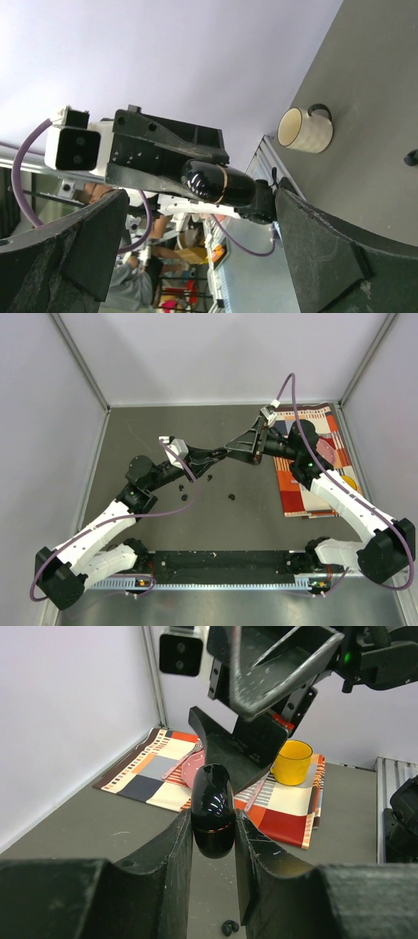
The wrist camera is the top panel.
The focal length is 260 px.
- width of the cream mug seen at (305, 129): 11.6 centimeters
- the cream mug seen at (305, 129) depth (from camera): 51.9 centimeters
